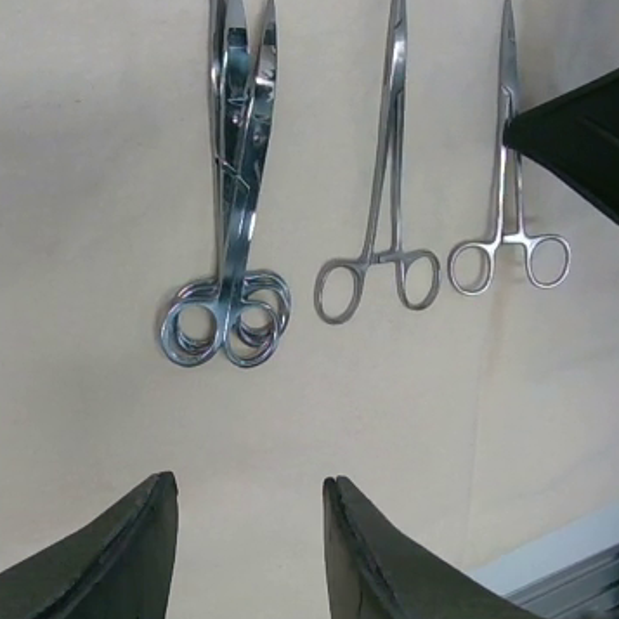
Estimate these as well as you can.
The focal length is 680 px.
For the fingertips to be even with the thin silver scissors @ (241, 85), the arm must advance 16.2 cm.
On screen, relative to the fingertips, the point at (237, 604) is lower.
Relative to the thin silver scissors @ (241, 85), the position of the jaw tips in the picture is lower.
